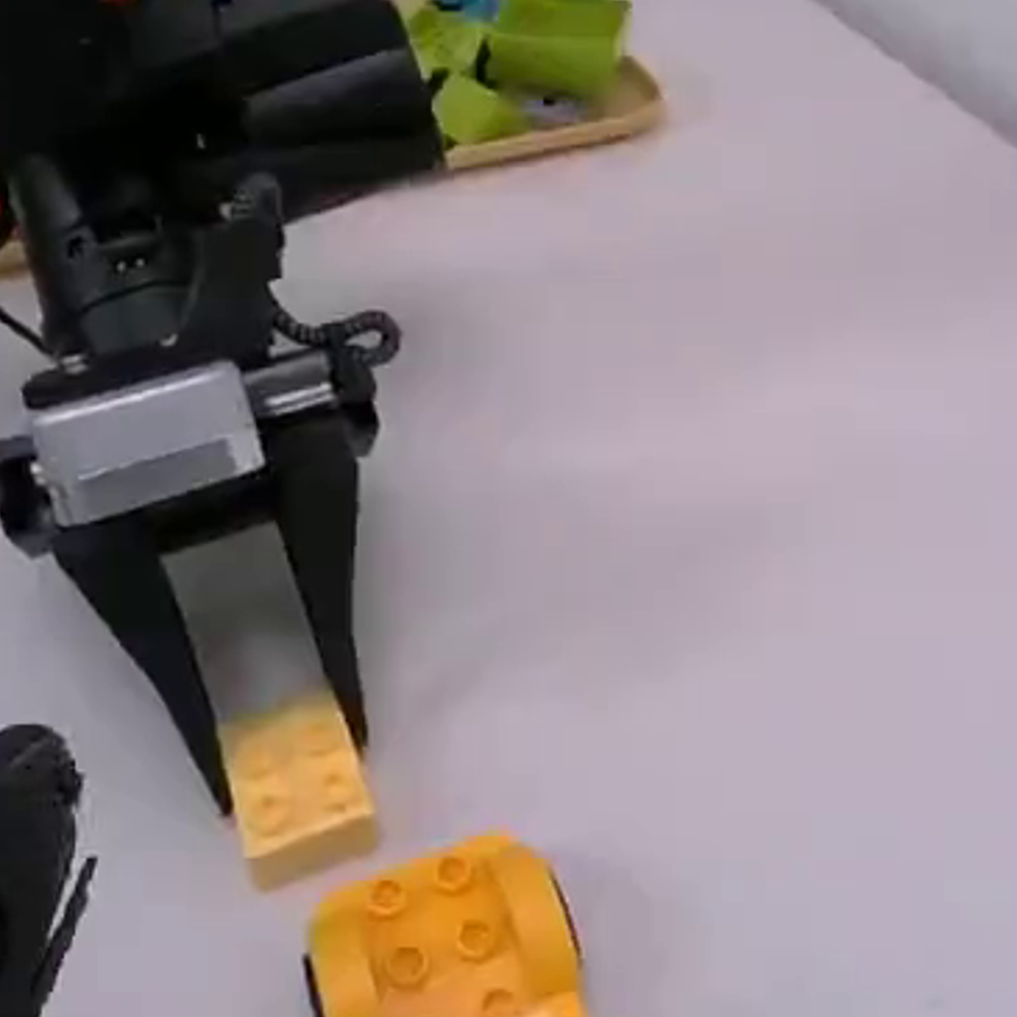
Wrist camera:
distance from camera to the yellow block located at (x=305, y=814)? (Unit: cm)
27.3 cm
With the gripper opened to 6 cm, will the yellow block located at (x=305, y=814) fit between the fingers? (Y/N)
Y
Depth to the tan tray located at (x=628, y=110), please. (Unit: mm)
570 mm
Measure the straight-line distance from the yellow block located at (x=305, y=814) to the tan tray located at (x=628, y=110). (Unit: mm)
399 mm
